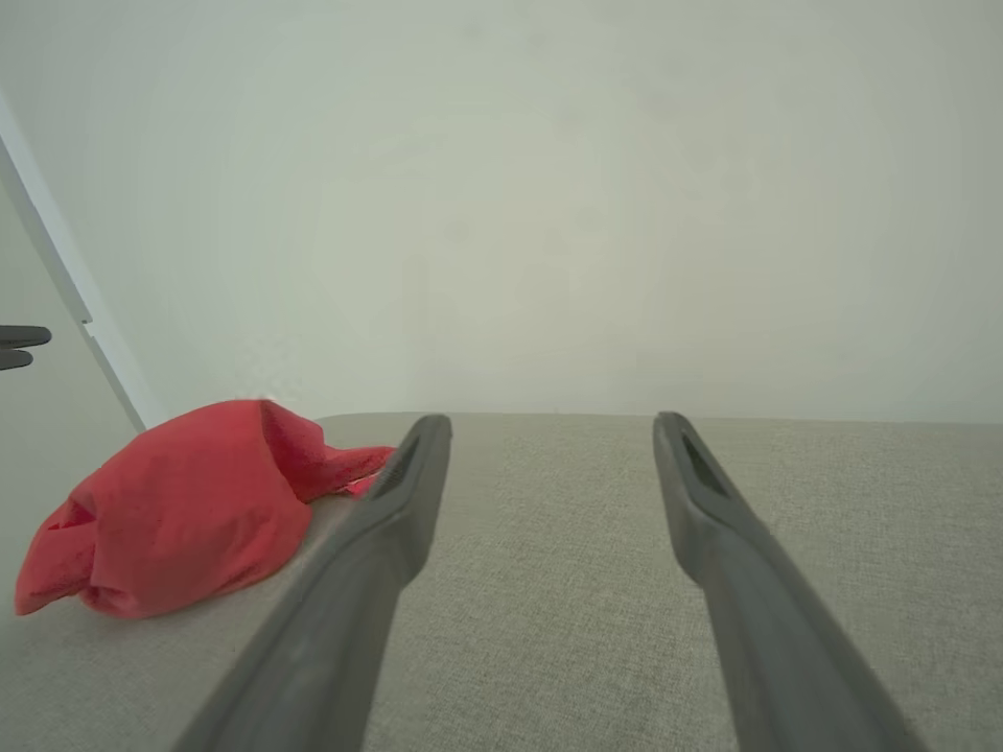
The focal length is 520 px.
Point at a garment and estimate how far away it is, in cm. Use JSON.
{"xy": [172, 511], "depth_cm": 26.6}
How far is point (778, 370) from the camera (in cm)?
45.8
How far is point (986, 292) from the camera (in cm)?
36.9
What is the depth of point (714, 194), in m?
0.428
